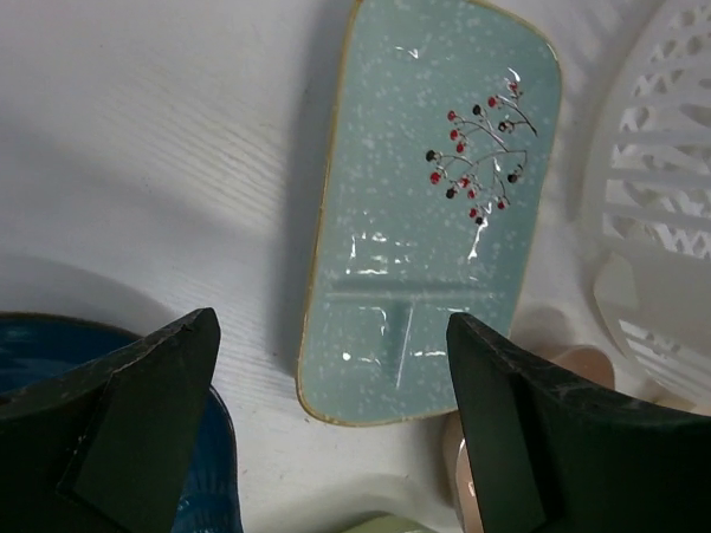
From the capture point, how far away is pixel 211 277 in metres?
0.22

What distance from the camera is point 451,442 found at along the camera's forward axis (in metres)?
0.31

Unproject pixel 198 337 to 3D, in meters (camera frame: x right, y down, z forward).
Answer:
(-0.045, 0.020, 0.131)

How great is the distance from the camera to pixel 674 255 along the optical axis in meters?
0.25

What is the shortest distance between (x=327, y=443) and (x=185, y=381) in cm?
17.2

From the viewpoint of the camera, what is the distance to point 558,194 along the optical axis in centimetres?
31.0

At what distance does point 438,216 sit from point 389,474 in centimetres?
17.0

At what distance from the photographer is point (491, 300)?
28.7 centimetres

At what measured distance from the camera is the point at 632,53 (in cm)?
29.6

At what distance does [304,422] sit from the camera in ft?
0.86

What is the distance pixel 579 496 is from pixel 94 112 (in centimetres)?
20.0

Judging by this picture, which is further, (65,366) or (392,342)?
(392,342)

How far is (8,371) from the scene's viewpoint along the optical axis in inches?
6.35

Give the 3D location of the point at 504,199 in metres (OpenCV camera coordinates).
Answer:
(0.087, -0.039, 0.271)

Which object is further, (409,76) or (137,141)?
(409,76)

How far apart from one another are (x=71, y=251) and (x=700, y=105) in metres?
0.40

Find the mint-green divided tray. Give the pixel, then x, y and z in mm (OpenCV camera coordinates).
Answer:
(438, 194), at (47, -41, 263)

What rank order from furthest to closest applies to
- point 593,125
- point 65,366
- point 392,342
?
point 593,125 → point 392,342 → point 65,366
